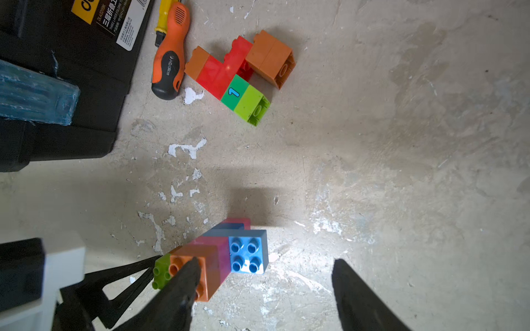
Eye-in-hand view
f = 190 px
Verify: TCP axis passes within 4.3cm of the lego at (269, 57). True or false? False.
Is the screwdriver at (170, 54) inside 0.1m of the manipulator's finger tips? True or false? False.
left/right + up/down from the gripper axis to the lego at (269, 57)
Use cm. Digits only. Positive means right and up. (0.4, 9.4)
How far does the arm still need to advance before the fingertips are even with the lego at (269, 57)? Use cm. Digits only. 14.8
